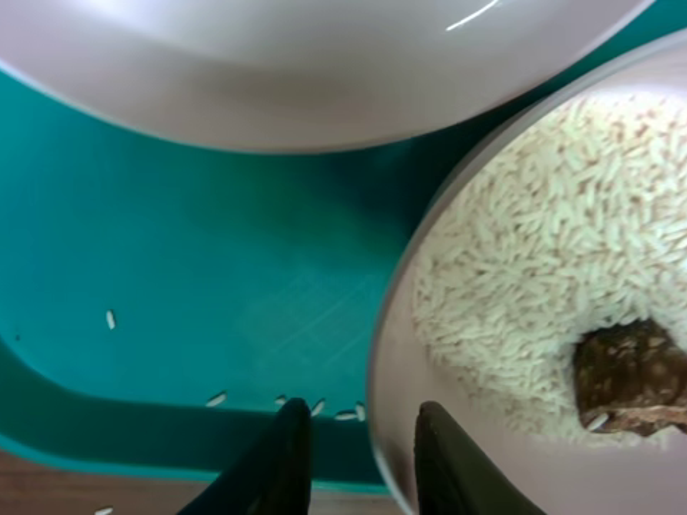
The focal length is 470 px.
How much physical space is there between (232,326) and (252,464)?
0.236 ft

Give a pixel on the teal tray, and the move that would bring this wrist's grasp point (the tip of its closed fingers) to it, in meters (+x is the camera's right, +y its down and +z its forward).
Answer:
(122, 245), offset (-0.063, -0.038, 0.033)

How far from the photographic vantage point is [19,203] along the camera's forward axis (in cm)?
12.5

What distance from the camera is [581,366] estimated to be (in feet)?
0.37

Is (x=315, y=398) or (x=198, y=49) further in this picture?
(x=315, y=398)

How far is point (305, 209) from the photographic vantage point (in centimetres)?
12.1

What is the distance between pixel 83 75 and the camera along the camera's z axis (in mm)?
97

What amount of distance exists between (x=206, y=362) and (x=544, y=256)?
0.10 meters

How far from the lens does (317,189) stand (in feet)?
0.39

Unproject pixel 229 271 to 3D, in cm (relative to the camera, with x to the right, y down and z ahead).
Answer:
(-3.1, 0.4, 12.9)

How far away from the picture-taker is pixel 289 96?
0.10 meters

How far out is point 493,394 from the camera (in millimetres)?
122

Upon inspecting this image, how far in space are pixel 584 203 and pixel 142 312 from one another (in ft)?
0.39

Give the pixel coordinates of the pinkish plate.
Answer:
[395,336]

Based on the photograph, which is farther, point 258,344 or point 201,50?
point 258,344

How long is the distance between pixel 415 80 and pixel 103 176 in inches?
3.22

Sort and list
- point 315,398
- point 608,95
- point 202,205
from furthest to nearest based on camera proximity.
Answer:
point 315,398
point 202,205
point 608,95

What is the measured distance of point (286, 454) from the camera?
0.07 meters

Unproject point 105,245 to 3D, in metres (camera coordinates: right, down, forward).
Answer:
(-0.064, -0.003, 0.128)
